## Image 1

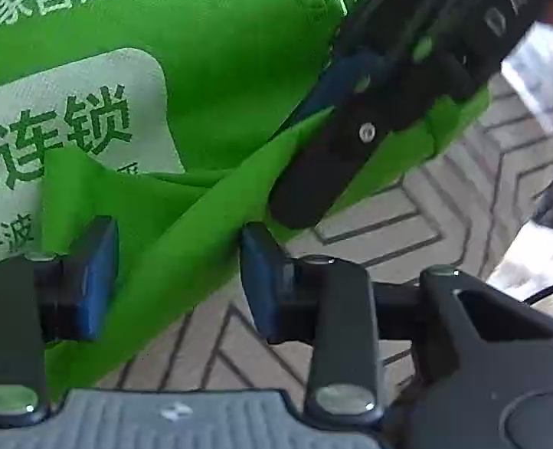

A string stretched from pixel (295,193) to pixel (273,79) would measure 5.9 cm.
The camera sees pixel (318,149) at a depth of 17.2 cm.
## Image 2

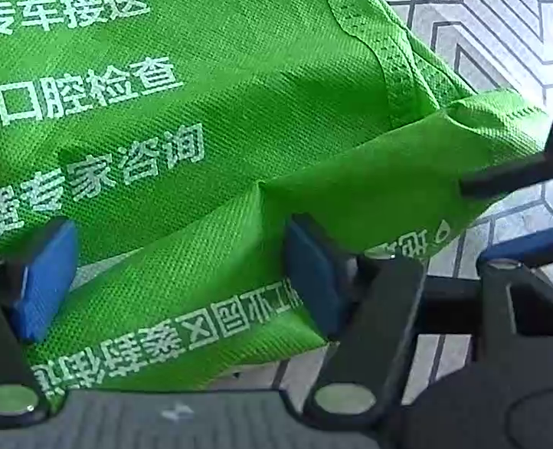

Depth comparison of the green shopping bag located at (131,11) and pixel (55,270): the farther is the green shopping bag located at (131,11).
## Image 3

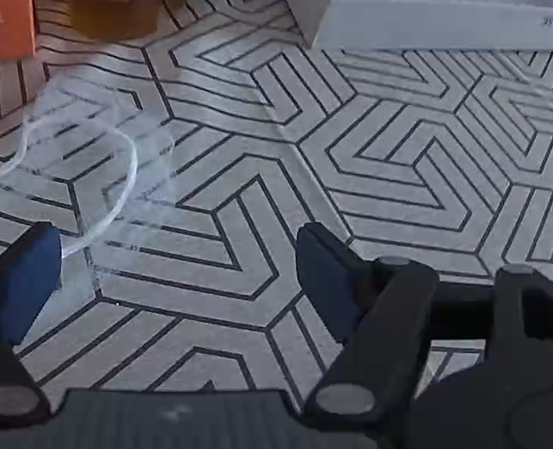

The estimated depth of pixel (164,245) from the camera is 23.9 cm.
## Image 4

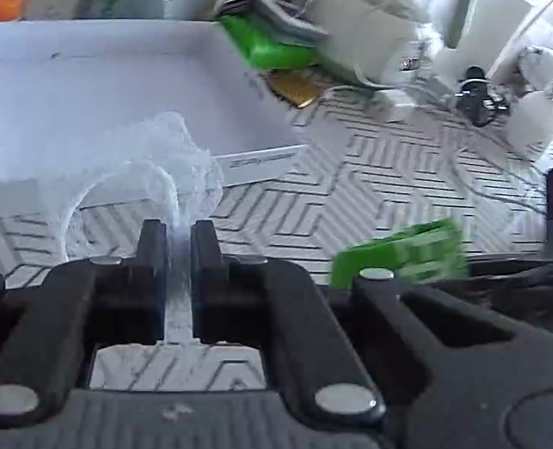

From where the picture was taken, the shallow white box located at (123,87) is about 50.2 cm away.
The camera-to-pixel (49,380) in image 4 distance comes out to 6.5 cm.
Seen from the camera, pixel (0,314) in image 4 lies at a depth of 8.6 cm.
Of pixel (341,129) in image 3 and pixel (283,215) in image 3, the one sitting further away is pixel (341,129) in image 3.
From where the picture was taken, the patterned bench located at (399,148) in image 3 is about 32.3 cm away.
